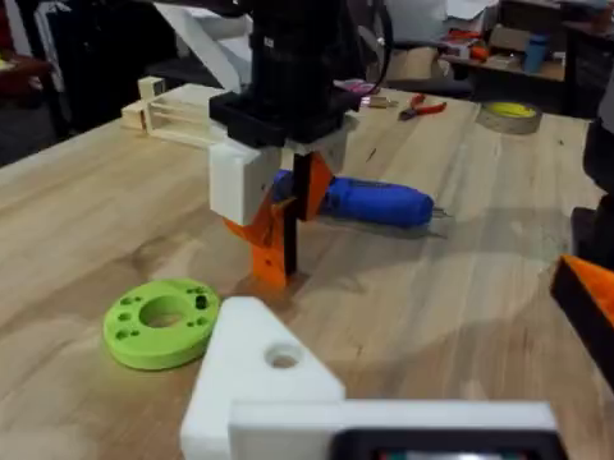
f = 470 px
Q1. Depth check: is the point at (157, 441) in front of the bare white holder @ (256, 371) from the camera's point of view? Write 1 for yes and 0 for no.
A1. 0

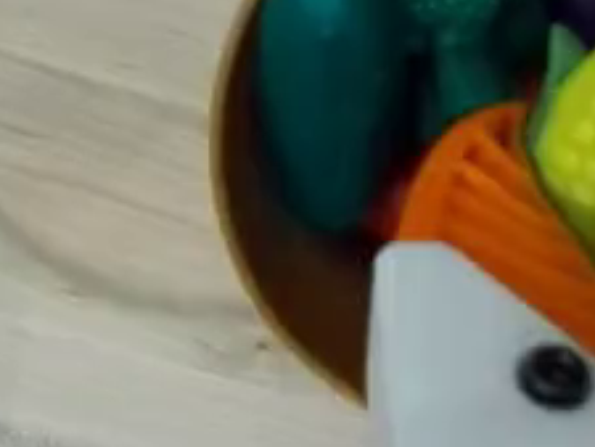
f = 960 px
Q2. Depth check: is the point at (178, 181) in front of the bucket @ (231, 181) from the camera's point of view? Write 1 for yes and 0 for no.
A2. 0

